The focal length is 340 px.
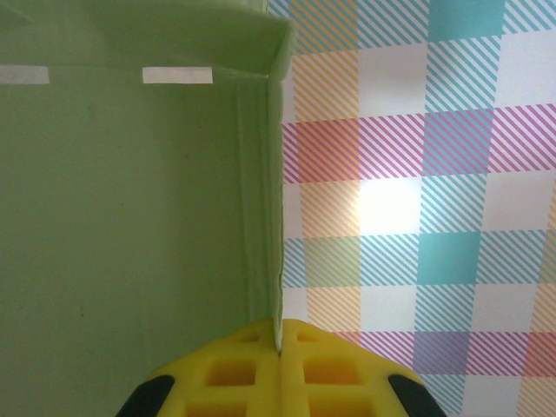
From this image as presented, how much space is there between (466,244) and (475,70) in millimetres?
244

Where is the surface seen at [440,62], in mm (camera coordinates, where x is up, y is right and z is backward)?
(191, 216, -440)

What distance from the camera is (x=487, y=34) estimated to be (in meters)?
0.425

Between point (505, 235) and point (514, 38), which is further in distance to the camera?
point (505, 235)

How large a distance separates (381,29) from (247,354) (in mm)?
470

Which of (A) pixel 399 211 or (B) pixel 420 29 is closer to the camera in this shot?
(B) pixel 420 29

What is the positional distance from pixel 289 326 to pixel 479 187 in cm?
49.5

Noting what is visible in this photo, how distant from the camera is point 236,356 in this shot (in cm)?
7.2

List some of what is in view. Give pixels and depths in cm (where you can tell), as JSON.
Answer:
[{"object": "paper box", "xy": [130, 217]}, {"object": "plaid wall", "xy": [417, 173], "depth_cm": 48.5}]

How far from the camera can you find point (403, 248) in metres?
0.521

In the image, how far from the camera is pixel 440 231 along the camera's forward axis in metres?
0.507

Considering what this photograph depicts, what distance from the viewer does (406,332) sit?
564mm

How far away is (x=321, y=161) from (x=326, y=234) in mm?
114

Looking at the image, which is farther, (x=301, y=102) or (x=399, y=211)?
(x=399, y=211)

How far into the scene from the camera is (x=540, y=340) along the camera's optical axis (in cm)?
54.1

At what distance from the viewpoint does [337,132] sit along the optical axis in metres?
0.479

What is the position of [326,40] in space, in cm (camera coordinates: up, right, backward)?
(22.2, 6.9, -44.5)

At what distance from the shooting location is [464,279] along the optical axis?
52.6 centimetres
